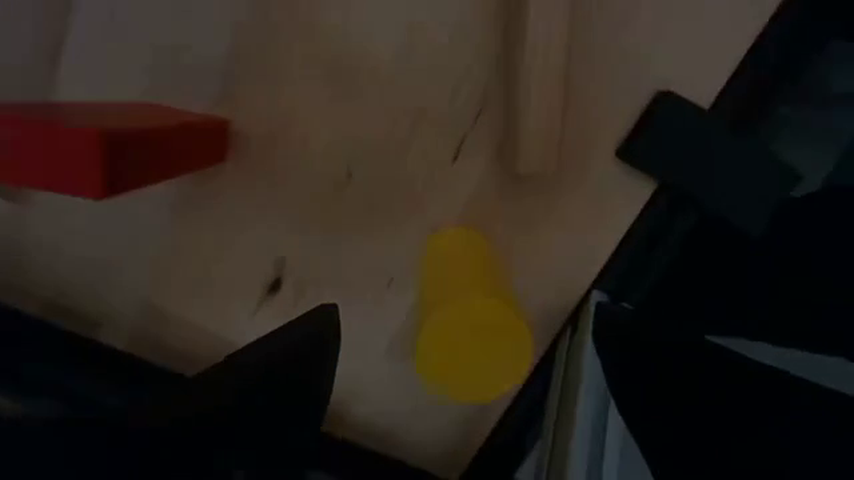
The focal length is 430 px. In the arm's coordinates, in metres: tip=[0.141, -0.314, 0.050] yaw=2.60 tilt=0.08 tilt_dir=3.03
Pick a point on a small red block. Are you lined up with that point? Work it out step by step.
Small red block: pixel (90, 151)
Going straight down, the gripper lands at: (470, 319)
Error right in the picture ≈ -0.088 m
Error up in the picture ≈ 0.043 m
Picture right, in the arm's axes = (cos(yaw), sin(yaw)) = (cos(2.60), sin(2.60)) = (-0.857, 0.516)
Picture up, in the arm's axes = (-sin(yaw), cos(yaw)) = (-0.516, -0.857)
Move = error right * picture right + error up * picture up = -0.088 * (-0.857, 0.516) + 0.043 * (-0.516, -0.857) = (0.053, -0.082) m
Goal = tip + move = (0.141, -0.314) + (0.053, -0.082) = (0.194, -0.396) m
Length of the move = sqrt(0.053^2 + (-0.082)^2) = 0.098 m
Lined up (within 0.02 m)? 0.098 >= 0.02, so no
